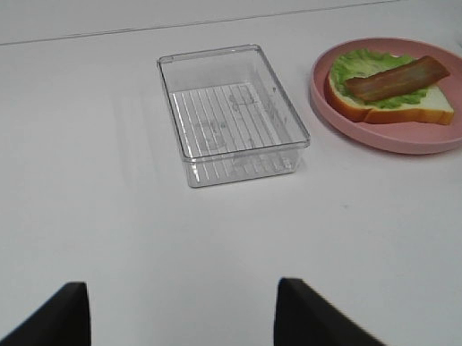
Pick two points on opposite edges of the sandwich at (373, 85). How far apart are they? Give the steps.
Actual size: about 13.1 cm
Edges: (325, 84), (438, 87)
Size in the image = sqrt((438 - 325)^2 + (87 - 84)^2) = 113 px
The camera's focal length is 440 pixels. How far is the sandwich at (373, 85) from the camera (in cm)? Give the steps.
Depth = focal length * actual size / size in the image = 440 * 13.1 / 113 = 51.0 cm
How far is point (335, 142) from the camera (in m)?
0.518
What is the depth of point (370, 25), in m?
0.685
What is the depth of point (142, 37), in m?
0.680
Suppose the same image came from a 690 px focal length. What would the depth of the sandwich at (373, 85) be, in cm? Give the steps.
Depth = focal length * actual size / size in the image = 690 * 13.1 / 113 = 80.0 cm
